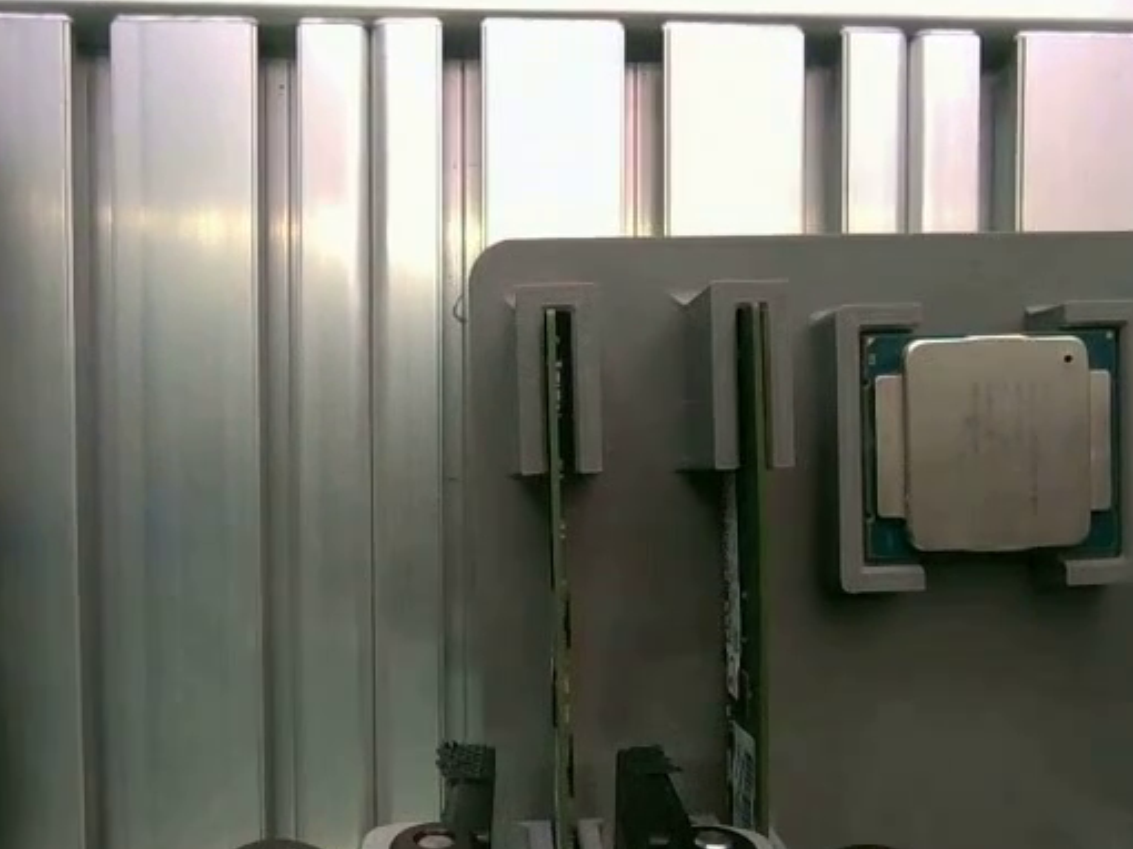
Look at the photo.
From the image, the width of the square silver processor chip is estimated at 38 millimetres.
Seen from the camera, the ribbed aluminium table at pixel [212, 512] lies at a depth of 190 millimetres.
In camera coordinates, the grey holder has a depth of 189 millimetres.
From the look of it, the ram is 168 millimetres from the camera.
